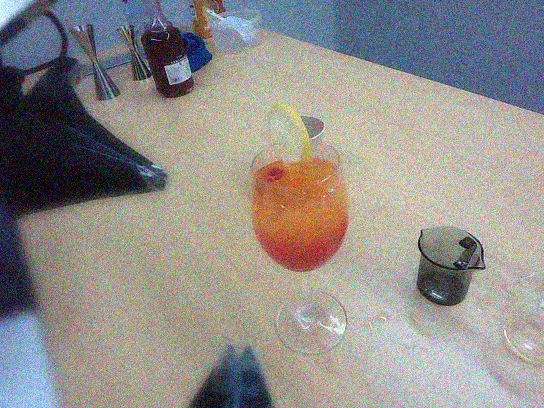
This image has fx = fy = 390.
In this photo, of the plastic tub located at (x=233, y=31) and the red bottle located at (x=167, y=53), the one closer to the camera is the red bottle.
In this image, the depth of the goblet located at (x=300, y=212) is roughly 0.266 m.
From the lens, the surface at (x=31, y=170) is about 0.221 m away.
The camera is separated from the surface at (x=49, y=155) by 0.207 m.
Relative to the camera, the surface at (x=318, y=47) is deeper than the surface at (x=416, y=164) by 0.460 m.
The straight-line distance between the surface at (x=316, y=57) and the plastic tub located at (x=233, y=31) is 0.258 m.
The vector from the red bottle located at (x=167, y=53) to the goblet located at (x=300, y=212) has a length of 0.701 m.
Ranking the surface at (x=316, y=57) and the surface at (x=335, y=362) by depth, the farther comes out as the surface at (x=316, y=57).
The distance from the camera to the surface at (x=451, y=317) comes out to 0.390 m.
